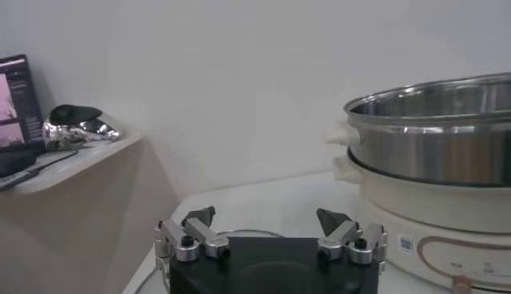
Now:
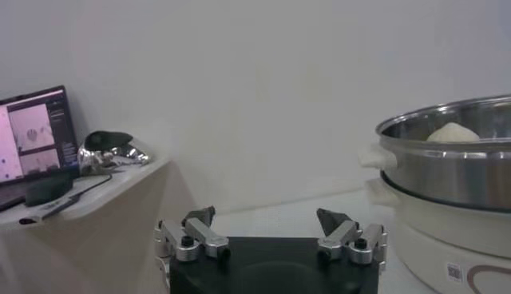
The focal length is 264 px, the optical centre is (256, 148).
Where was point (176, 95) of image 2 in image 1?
[148, 69]
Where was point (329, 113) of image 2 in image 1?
[305, 93]
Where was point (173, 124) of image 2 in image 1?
[146, 99]
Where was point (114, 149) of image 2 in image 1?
[82, 124]
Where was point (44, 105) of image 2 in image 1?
[3, 75]
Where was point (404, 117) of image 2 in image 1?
[373, 97]
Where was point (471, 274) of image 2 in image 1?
[421, 245]
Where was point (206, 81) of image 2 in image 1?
[180, 55]
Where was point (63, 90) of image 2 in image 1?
[25, 60]
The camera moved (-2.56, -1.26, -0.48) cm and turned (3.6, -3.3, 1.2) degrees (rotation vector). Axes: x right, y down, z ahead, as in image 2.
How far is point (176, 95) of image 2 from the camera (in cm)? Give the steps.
Same point in image 1: (148, 69)
Lens distortion: small
With the camera's turn undone = (148, 69) rotated by (-3.6, 3.3, -1.2) degrees = (166, 90)
Shift in x = 166 - 176 = -10 px
Pixels from centre = 166 - 256 = -90 px
Depth = (focal length * move right - pixels from centre * move ahead) / shift = (264 * (-2.56) - (-90) * (-0.48)) / (-10) = (-675.84 - 43.2) / (-10) = -719.04 / (-10) = 71.9 cm
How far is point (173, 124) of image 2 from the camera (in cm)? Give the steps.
Same point in image 1: (146, 99)
Lens distortion: small
With the camera's turn undone = (146, 99) rotated by (-3.6, 3.3, -1.2) degrees = (164, 119)
Shift in x = 164 - 173 = -9 px, too small to triangulate
Estimated depth ≈ 74.1 cm
